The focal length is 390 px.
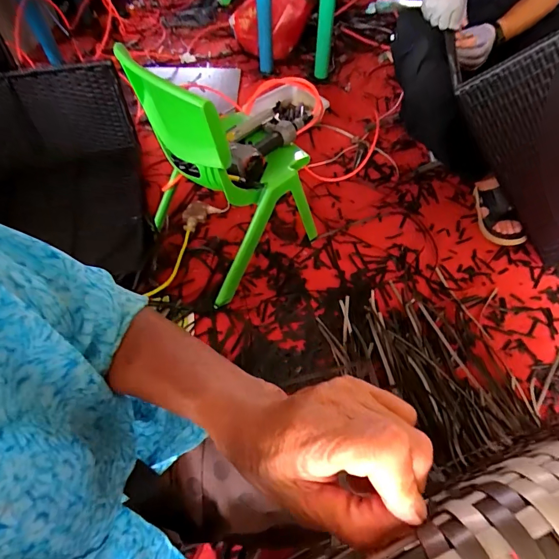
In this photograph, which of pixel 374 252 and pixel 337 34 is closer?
pixel 374 252

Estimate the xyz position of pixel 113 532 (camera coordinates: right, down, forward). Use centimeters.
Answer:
(-14.8, 22.6, 35.0)

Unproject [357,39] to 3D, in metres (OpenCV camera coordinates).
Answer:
(0.395, -1.217, 1.993)

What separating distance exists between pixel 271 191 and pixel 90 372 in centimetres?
66.4

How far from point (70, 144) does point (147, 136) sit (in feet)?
0.884

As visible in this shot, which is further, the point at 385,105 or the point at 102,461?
the point at 385,105

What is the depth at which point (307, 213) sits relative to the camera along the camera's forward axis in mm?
1036

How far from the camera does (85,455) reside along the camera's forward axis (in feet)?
0.920

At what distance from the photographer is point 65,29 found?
1.824 meters

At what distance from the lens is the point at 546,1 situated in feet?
3.342

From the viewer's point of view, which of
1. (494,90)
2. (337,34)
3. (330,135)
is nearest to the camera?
(494,90)

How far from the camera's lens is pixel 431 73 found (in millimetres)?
919

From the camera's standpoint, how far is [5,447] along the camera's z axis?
0.705 feet

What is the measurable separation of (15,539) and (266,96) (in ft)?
4.984

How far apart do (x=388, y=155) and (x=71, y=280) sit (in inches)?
52.11

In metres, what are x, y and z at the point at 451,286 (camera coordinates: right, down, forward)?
(0.463, 0.020, 1.059)

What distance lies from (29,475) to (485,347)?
960 millimetres

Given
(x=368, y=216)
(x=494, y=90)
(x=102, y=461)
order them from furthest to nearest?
(x=368, y=216)
(x=494, y=90)
(x=102, y=461)

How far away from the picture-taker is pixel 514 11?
3.313 ft

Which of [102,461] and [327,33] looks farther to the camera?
[327,33]

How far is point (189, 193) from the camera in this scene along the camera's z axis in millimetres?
1250

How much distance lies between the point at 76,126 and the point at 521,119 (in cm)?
131.6

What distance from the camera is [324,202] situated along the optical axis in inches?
49.66
